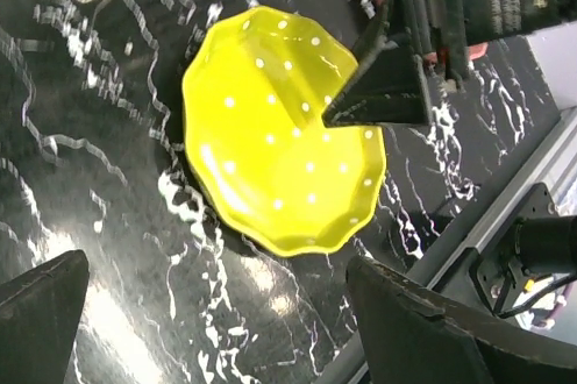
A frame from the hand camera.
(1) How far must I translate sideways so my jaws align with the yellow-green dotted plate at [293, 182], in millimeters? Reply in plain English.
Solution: Measured left/right from the fingertips, the yellow-green dotted plate at [293, 182] sits 57 millimeters to the right.
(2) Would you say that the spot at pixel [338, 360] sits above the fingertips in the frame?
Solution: No.
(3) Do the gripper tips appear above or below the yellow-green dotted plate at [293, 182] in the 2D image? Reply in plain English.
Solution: In the 2D image, the gripper tips are below the yellow-green dotted plate at [293, 182].
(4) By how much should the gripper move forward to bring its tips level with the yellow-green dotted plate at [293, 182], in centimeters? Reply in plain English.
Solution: Measured along the approach axis, the fingertips are short of the yellow-green dotted plate at [293, 182] by 17.0 centimeters.
